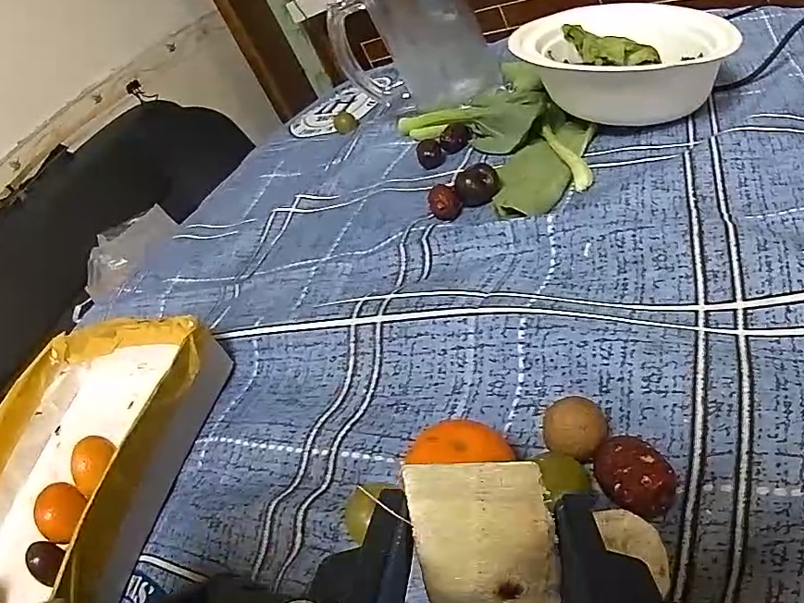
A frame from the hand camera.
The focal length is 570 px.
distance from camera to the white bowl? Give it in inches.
12.8 in.
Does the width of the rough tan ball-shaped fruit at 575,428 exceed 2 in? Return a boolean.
False
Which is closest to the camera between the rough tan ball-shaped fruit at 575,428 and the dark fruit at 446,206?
The rough tan ball-shaped fruit.
